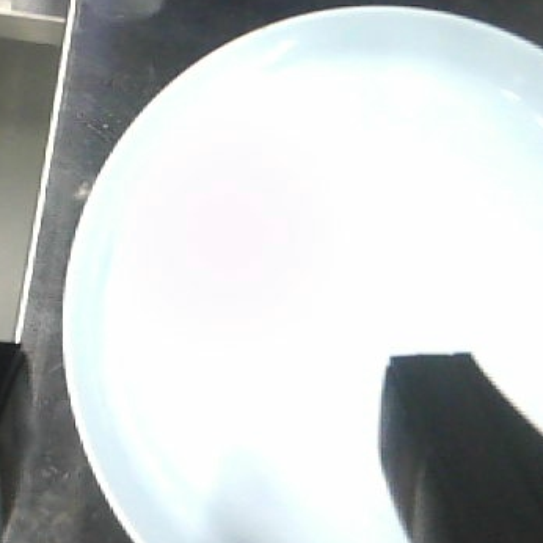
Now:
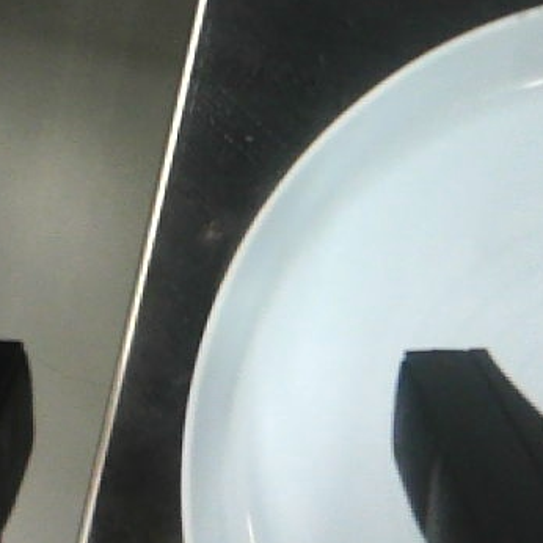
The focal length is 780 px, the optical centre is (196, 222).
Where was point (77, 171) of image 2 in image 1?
[23, 237]
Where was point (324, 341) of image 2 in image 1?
[160, 253]
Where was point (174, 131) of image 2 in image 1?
[53, 125]
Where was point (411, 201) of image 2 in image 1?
[213, 157]
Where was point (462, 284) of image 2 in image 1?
[250, 209]
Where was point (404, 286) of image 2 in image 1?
[212, 213]
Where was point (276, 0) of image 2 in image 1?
[118, 34]
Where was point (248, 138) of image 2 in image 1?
[104, 126]
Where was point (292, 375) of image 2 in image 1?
[140, 277]
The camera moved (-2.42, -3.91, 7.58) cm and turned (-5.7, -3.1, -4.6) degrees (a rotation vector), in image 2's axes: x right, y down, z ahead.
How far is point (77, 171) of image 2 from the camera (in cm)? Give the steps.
Same point in image 1: (23, 237)
Lens distortion: small
Corrected for the turn = (23, 237) rotated by (5.7, 3.1, 4.6) degrees = (69, 147)
Parallax in y = 147 − 171 = -24 px
Pixels from centre = 147 − 222 = -75 px
Depth = (focal length × move down − pixels from centre × move ahead) / parallax = (780 × (-3.91) − (-75) × 7.58) / (-24) = (-3049.8 − (-568.5)) / (-24) = -2481.3 / (-24) = 103.4 cm
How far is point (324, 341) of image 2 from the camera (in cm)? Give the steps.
Same point in image 1: (160, 253)
Lens distortion: small
Corrected for the turn = (160, 253) rotated by (5.7, 3.1, 4.6) degrees = (203, 174)
Parallax in y = 174 − 341 = -167 px
Pixels from centre = 174 − 222 = -48 px
Depth = (focal length × move down − pixels from centre × move ahead) / parallax = (780 × (-3.91) − (-48) × 7.58) / (-167) = (-3049.8 − (-363.84)) / (-167) = -2685.96 / (-167) = 16.1 cm
